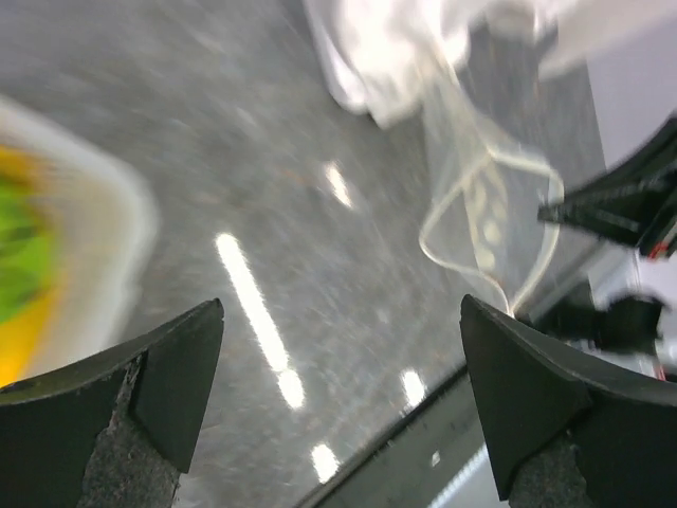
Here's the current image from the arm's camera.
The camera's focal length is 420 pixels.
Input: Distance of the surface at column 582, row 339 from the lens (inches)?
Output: About 24.9 inches.
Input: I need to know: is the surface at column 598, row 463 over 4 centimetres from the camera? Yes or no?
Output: Yes.
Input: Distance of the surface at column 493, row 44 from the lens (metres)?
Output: About 0.572 metres.
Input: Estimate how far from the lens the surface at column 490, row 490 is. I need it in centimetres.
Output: About 58.8 centimetres.
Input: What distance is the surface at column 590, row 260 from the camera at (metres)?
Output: About 0.735 metres.
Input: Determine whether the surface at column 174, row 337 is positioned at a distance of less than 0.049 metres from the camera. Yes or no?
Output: No.
